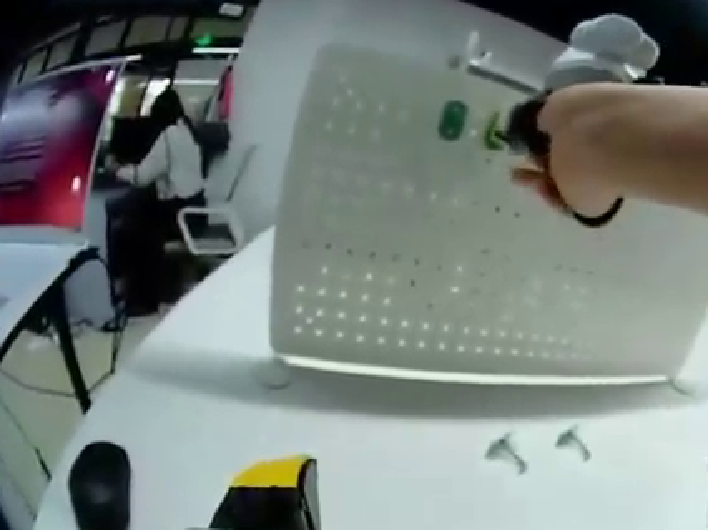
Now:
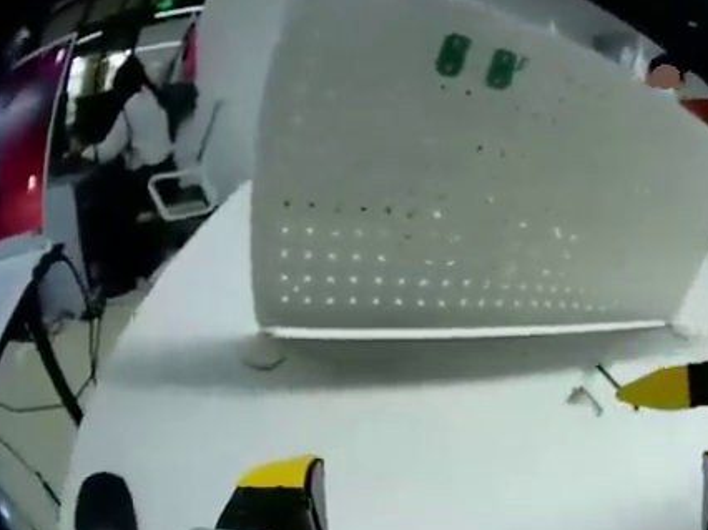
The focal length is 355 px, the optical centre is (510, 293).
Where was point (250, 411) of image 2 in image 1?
[255, 422]
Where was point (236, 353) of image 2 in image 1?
[248, 371]
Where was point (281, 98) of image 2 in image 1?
[308, 148]
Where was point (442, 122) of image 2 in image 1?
[449, 180]
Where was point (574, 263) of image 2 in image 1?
[572, 317]
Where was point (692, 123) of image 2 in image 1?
hidden
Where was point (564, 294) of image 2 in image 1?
[561, 346]
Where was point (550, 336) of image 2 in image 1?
[549, 387]
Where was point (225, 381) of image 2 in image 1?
[235, 394]
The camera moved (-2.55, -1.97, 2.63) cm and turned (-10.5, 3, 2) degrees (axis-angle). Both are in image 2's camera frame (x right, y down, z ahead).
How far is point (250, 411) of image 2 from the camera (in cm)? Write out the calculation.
Same point in image 1: (255, 422)
Lens distortion: too large to triangulate
Depth ≈ 24.2 cm
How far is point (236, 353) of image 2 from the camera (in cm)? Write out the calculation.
Same point in image 1: (248, 371)
Lens distortion: too large to triangulate
Depth ≈ 29.0 cm
